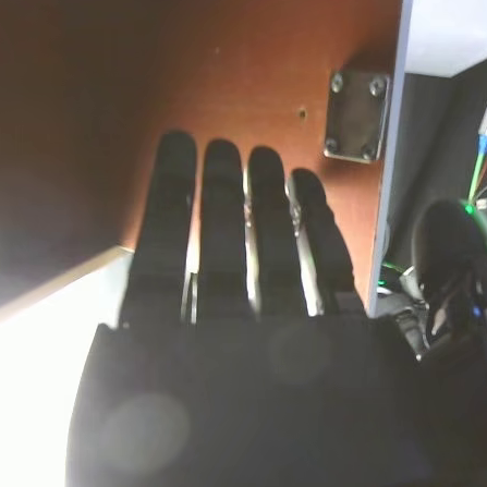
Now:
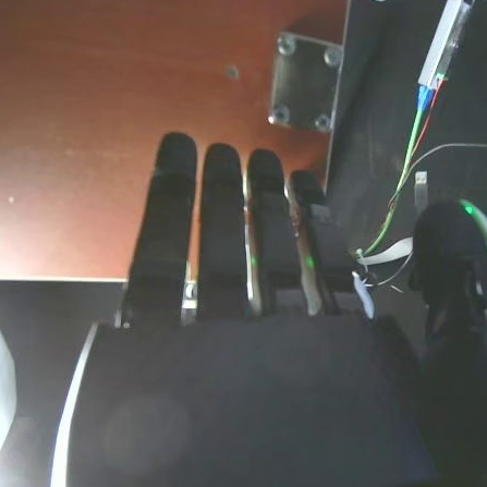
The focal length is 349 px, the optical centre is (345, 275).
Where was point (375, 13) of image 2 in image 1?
[444, 88]
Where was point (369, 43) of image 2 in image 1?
[439, 111]
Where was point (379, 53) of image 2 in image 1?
[447, 119]
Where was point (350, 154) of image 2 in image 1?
[422, 203]
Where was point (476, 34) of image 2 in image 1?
out of view
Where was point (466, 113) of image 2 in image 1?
out of view
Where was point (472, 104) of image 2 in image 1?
out of view
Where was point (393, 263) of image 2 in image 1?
hidden
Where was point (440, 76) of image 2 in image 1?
out of view
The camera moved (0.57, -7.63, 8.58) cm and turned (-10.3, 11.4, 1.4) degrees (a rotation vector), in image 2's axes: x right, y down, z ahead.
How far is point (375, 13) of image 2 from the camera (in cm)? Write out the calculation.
In image 1: (444, 88)
Lens distortion: too large to triangulate
Depth by eye ≈ 66.1 cm
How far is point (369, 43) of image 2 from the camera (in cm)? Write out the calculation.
In image 1: (439, 111)
Lens distortion: too large to triangulate
Depth by eye ≈ 69.3 cm
